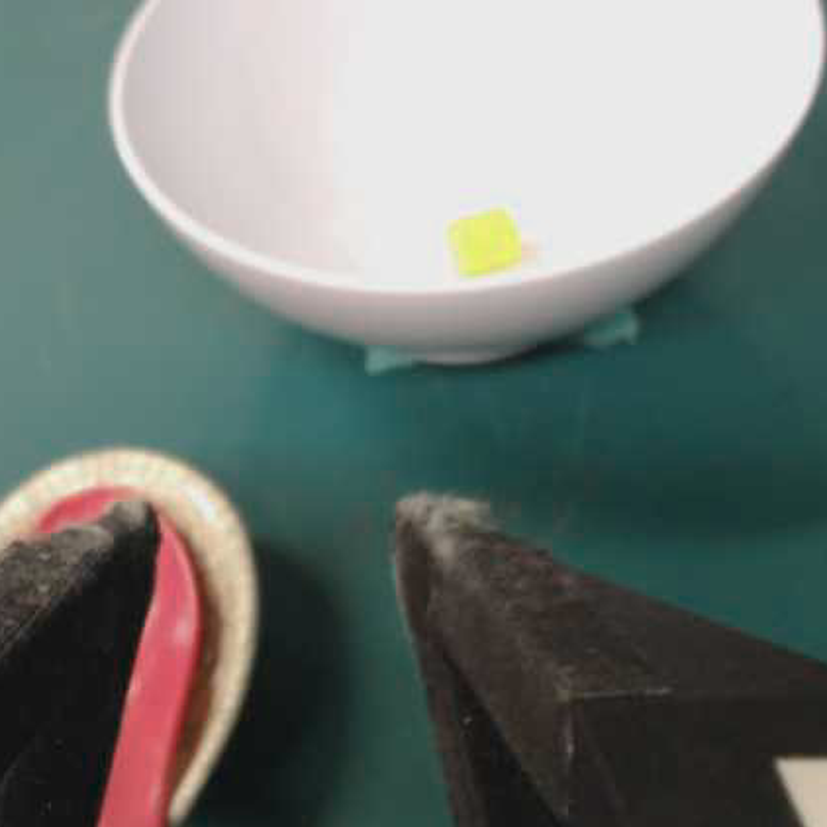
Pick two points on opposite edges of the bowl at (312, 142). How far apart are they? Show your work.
Physical span ≈ 12.5 cm
Edge pixels: (134, 181), (765, 181)
Span in the image = 765 - 134 = 631 px
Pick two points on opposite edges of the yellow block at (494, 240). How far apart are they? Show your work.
Physical span ≈ 1.6 cm
Edge pixels: (454, 252), (518, 234)
Span in the image = √((518 - 454)² + (252 - 234)²) = 66 px
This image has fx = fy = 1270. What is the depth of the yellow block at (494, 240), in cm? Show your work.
Depth = focal length · physical span / span in the image = 1270 · 1.6 / 66 = 30.8 cm
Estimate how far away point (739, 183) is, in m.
0.24
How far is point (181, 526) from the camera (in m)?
0.27
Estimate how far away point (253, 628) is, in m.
0.24
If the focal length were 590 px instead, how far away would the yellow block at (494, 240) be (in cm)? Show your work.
Depth = focal length · physical span / span in the image = 590 · 1.6 / 66 = 14.3 cm
